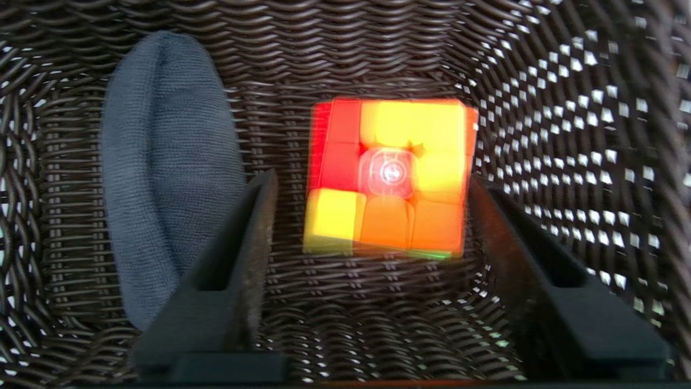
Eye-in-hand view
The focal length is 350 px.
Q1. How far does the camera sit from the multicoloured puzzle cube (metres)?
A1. 0.135

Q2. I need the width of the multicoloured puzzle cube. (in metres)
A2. 0.062

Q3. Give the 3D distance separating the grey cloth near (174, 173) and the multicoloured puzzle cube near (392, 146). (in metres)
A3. 0.086

